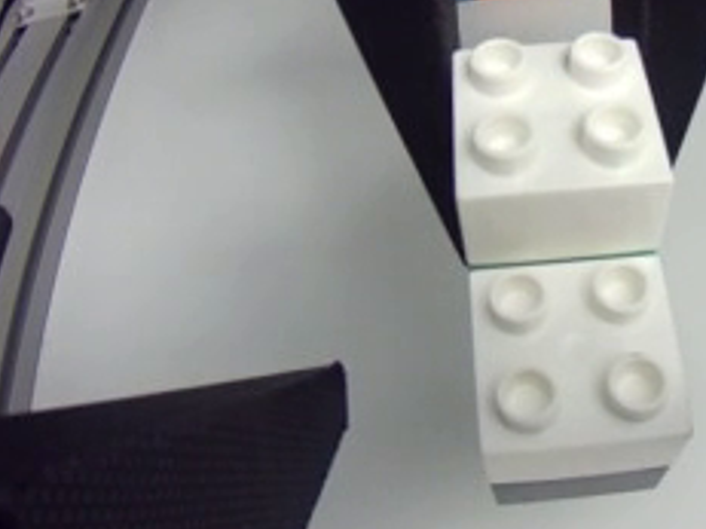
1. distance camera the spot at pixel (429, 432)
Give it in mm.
Approximately 231 mm
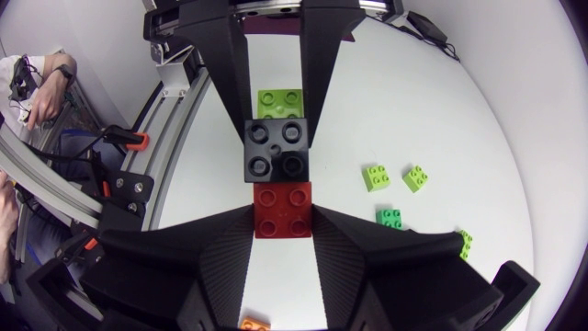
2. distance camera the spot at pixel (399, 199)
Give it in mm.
Approximately 282 mm
